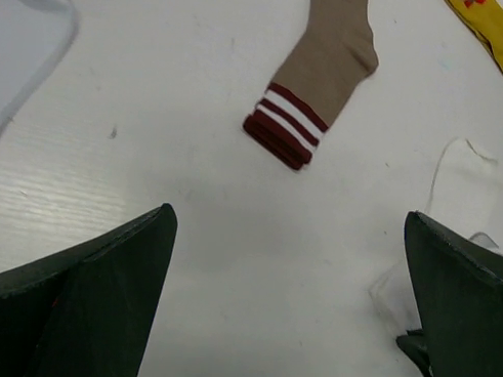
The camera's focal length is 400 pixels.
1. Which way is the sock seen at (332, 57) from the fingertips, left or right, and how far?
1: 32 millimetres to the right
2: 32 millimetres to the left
1: 32 millimetres to the right
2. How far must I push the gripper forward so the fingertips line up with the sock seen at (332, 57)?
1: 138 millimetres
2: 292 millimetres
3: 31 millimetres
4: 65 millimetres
2: 292 millimetres
